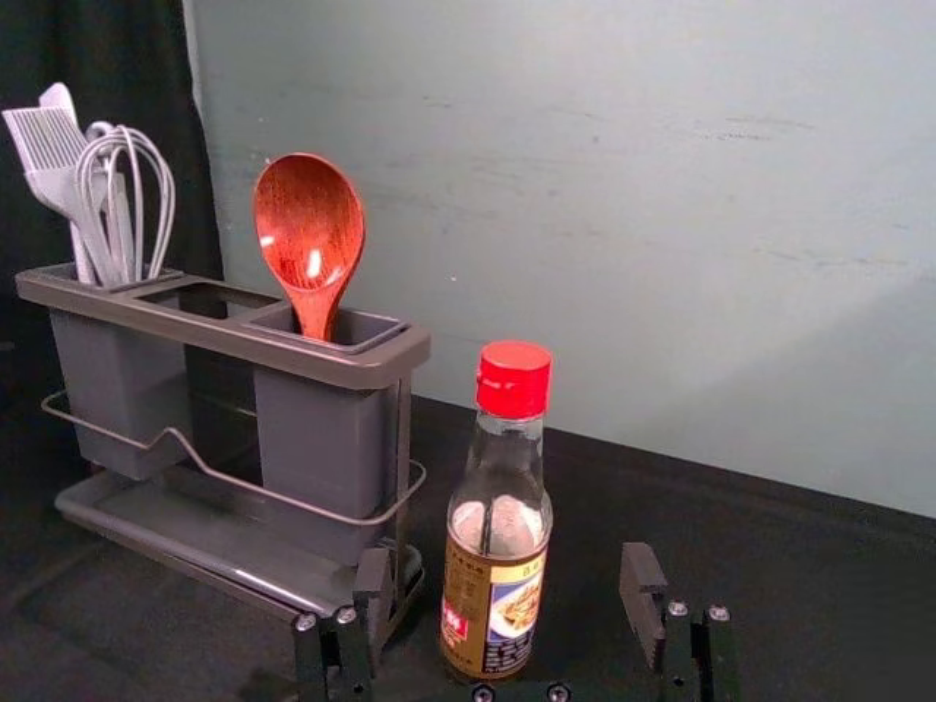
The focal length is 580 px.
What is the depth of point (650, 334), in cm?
78.2
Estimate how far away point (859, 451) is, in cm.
73.5
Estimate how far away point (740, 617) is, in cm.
34.0
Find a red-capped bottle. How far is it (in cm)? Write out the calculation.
Pixel: (499, 508)
Edges: (449, 507), (552, 513)
Span in pixels = √((552 − 449)² + (513 − 507)²) = 103 px
True span ≈ 4.4 cm
Depth = focal length × true span / span in pixels = 580 × 4.4 / 103 = 24.8 cm
